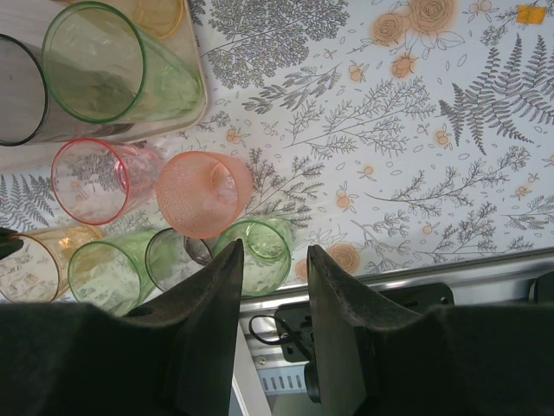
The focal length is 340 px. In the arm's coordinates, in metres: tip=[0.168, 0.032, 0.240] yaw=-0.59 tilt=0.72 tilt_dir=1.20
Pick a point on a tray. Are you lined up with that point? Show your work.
Tray: at (26, 19)
Where the gripper would land, going straight down: (318, 188)
Gap right in the image ≈ -0.338 m
Gap up in the image ≈ 0.191 m
Image right, in the arm's axes = (cos(yaw), sin(yaw)) = (cos(-0.59), sin(-0.59)) = (0.831, -0.556)
Image up, in the arm's axes = (-sin(yaw), cos(yaw)) = (0.556, 0.831)
Move = gap right × image right + gap up × image up = -0.338 × (0.831, -0.556) + 0.191 × (0.556, 0.831) = (-0.175, 0.347) m
Target = tip + move = (0.168, 0.032) + (-0.175, 0.347) = (-0.007, 0.379) m
Length of the move = √((-0.175)² + 0.347²) = 0.389 m
Lined up (within 0.02 m)? 0.389 ≥ 0.02, so no
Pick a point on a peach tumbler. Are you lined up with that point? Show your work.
Peach tumbler: at (202, 186)
Where the gripper would land, going straight down: (318, 188)
Gap right in the image ≈ -0.127 m
Gap up in the image ≈ 0.001 m
Image right, in the arm's axes = (cos(yaw), sin(yaw)) = (cos(-0.59), sin(-0.59)) = (0.831, -0.556)
Image up, in the arm's axes = (-sin(yaw), cos(yaw)) = (0.556, 0.831)
Move = gap right × image right + gap up × image up = -0.127 × (0.831, -0.556) + 0.001 × (0.556, 0.831) = (-0.105, 0.071) m
Target = tip + move = (0.168, 0.032) + (-0.105, 0.071) = (0.063, 0.103) m
Length of the move = √((-0.105)² + 0.071²) = 0.127 m
Lined up (within 0.02 m)? 0.127 ≥ 0.02, so no
